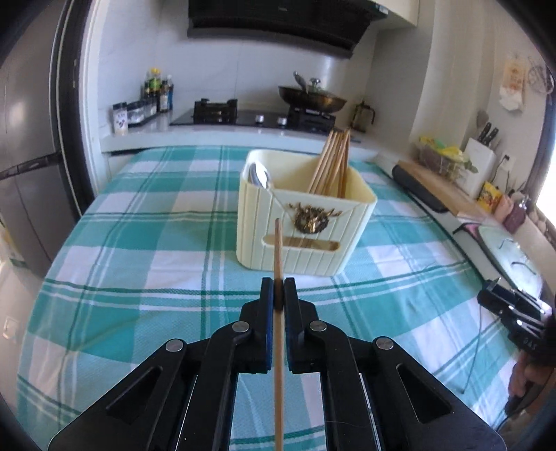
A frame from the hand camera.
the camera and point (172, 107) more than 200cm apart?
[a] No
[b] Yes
[a]
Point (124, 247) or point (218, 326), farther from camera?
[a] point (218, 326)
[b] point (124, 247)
[b]
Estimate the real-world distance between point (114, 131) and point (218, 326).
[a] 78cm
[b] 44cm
[a]
